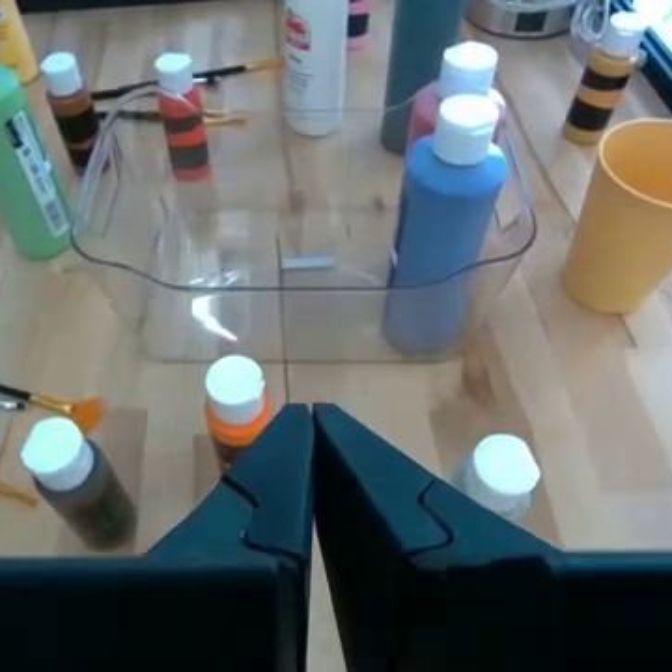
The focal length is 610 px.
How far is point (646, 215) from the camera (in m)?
0.33
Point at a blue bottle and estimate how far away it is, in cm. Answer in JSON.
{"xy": [456, 167], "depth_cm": 28.9}
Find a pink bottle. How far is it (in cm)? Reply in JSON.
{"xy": [473, 56], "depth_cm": 30.6}
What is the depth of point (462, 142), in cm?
27.5
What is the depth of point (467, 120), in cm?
27.2
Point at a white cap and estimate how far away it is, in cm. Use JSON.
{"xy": [56, 450], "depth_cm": 26.3}
